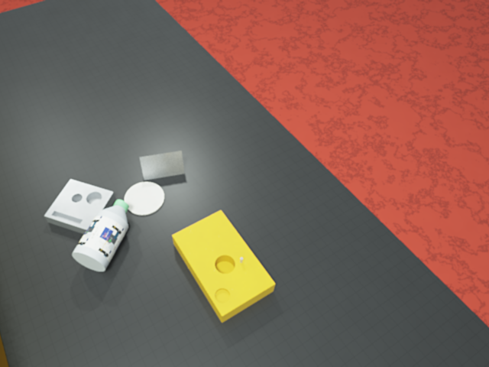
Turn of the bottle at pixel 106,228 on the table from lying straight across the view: 74°
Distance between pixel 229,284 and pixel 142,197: 28.8cm
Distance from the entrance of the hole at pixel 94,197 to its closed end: 1.3cm
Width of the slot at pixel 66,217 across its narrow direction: 1.2cm
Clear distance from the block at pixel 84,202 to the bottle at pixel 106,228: 0.5cm
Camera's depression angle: 53°
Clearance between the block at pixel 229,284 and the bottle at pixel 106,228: 9.4cm
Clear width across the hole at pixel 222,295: 2.8cm
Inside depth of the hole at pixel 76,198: 2.2cm
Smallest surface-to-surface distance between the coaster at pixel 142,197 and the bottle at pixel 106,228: 1.8cm
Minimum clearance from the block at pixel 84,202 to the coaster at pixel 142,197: 2.1cm
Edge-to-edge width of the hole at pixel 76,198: 2.4cm
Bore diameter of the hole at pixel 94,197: 3.4cm
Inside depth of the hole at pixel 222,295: 0.6cm
